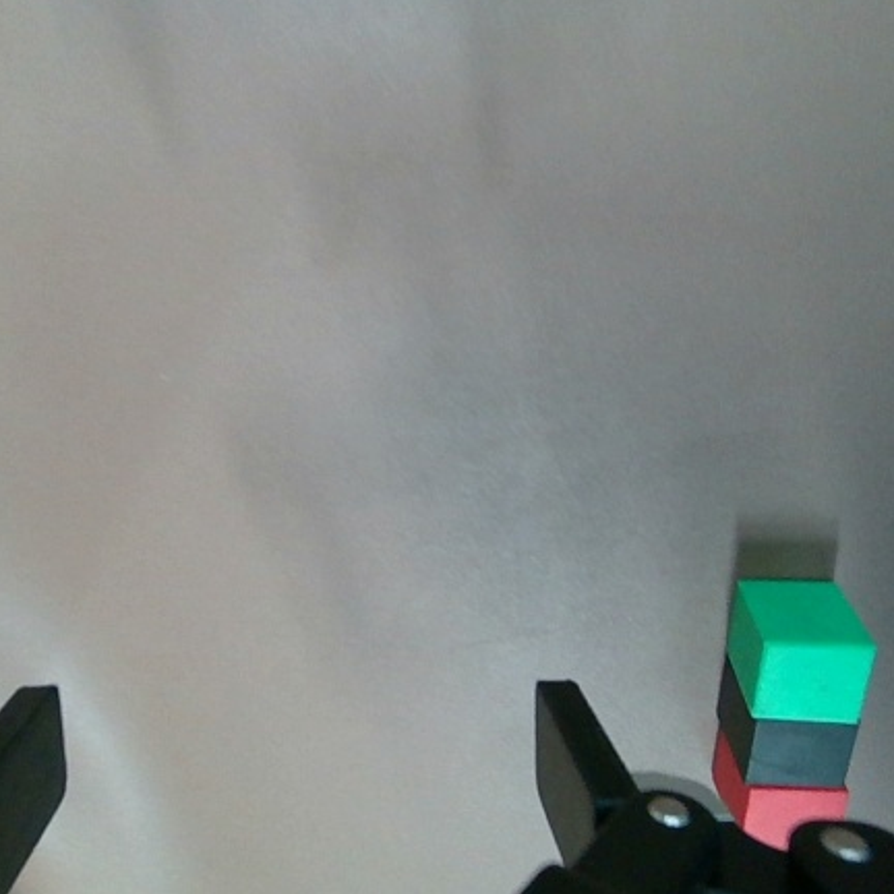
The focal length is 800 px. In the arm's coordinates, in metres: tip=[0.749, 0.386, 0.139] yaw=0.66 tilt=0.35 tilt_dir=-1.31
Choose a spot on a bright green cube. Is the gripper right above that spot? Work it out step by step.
Bright green cube: pixel (799, 648)
Where the gripper would land: (370, 415)
Offset right in the image: about 0.142 m
Offset up in the image: about -0.056 m
Image right, in the arm's axes = (cos(yaw), sin(yaw)) = (cos(0.66), sin(0.66)) = (0.790, 0.613)
Image up, in the arm's axes = (-sin(yaw), cos(yaw)) = (-0.613, 0.790)
Move = offset right * image right + offset up * image up = 0.142 * (0.790, 0.613) + (-0.056) * (-0.613, 0.790) = (0.147, 0.043) m
Target = tip + move = (0.749, 0.386) + (0.147, 0.043) = (0.896, 0.429) m
Distance to move = sqrt(0.147^2 + 0.043^2) = 0.153 m
Lined up (within 0.02 m)? 0.153 >= 0.02, so no
